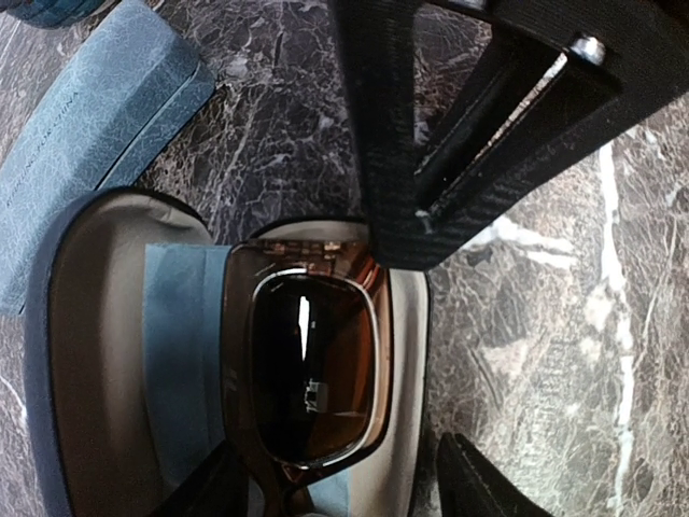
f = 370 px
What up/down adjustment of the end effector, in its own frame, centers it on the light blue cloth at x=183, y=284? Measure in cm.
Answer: up by 4.8 centimeters
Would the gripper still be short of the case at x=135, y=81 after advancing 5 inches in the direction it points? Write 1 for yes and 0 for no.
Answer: 0
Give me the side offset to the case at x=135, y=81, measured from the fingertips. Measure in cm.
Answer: left by 7.5 centimeters
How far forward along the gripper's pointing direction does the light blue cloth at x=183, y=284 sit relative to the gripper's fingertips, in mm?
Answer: 10 millimeters
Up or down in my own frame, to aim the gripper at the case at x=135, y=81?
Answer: up
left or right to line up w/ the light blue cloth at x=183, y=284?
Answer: left
